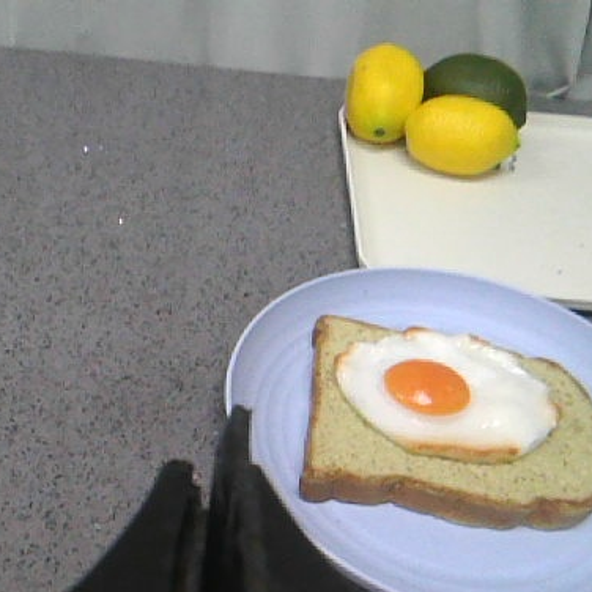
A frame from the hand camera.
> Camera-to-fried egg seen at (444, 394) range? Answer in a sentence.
That's 0.368 meters.
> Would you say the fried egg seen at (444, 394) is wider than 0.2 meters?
no
